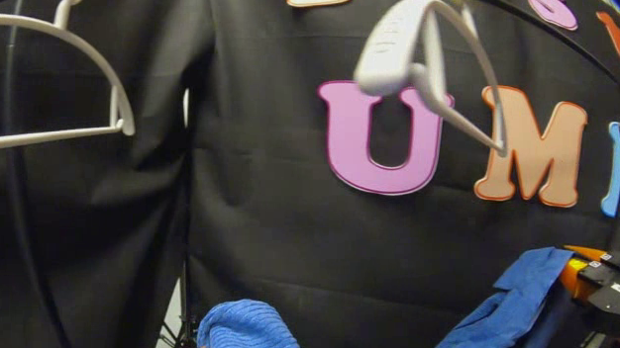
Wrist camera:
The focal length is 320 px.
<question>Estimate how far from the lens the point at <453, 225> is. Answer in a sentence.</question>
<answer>In camera coordinates, the point at <453, 225> has a depth of 68.6 cm.</answer>
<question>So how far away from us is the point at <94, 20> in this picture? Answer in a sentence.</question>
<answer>The depth at the point at <94, 20> is 46.1 cm.</answer>
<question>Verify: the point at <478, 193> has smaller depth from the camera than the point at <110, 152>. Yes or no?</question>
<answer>no</answer>
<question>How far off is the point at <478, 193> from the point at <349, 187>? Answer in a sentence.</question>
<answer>A straight line from the point at <349, 187> to the point at <478, 193> would be 31.3 cm long.</answer>
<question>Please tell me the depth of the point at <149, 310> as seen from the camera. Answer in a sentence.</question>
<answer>The estimated depth of the point at <149, 310> from the camera is 67.7 cm.</answer>
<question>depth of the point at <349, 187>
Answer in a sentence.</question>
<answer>The distance from the camera to the point at <349, 187> is 74.6 cm.</answer>
